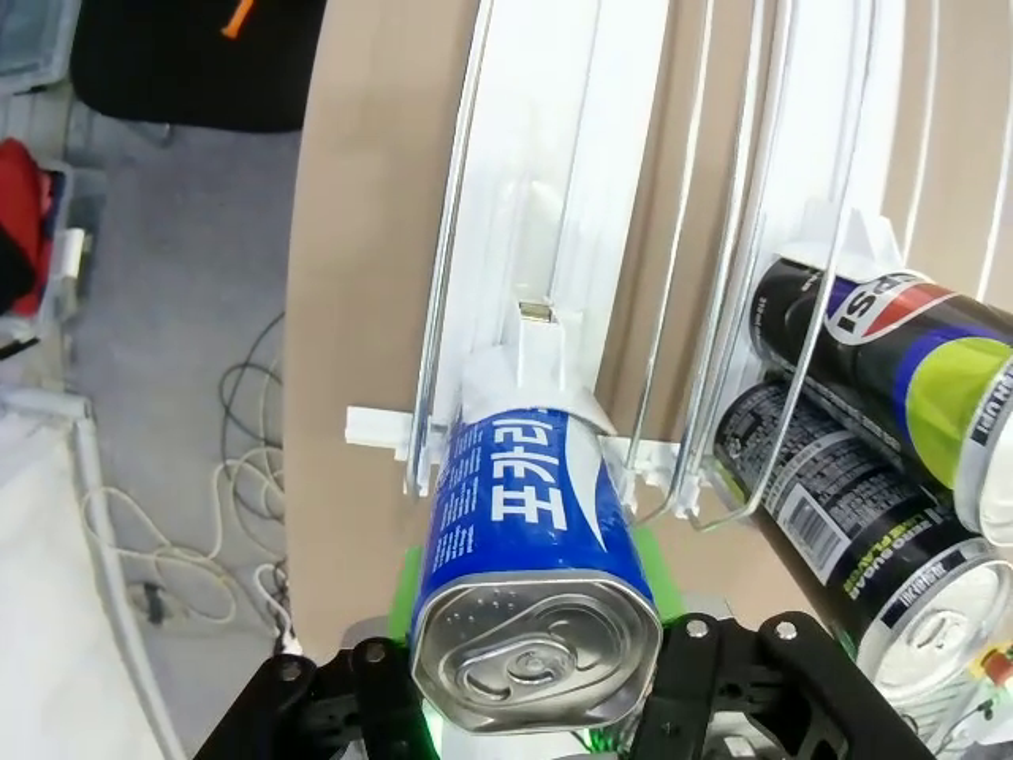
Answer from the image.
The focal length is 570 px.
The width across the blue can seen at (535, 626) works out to 1.8 inches.
